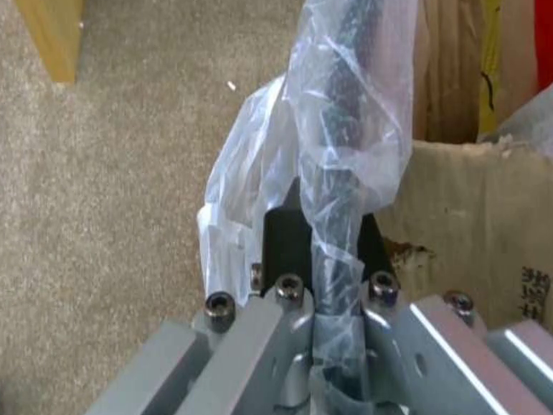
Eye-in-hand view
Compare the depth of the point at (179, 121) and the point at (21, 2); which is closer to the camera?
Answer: the point at (21, 2)
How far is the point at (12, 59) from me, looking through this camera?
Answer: approximately 40.0 cm
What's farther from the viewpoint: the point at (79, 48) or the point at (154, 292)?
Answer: the point at (79, 48)
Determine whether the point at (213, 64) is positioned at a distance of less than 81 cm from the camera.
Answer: yes
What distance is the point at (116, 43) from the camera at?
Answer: approximately 42.7 cm
